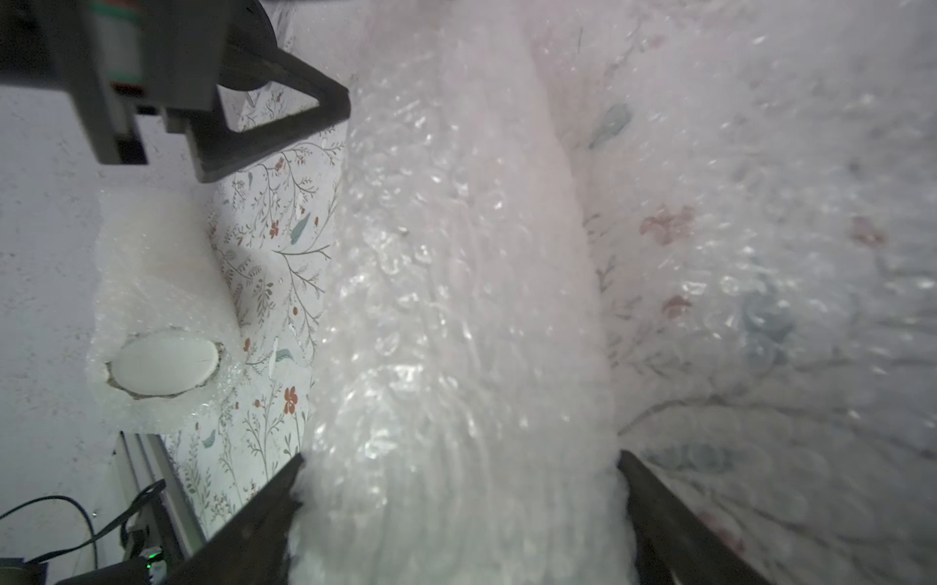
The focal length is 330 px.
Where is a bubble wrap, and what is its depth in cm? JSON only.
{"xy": [161, 289], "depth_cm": 26.6}
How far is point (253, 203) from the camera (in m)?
0.37
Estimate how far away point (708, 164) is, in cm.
11.8
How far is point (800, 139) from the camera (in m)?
0.10
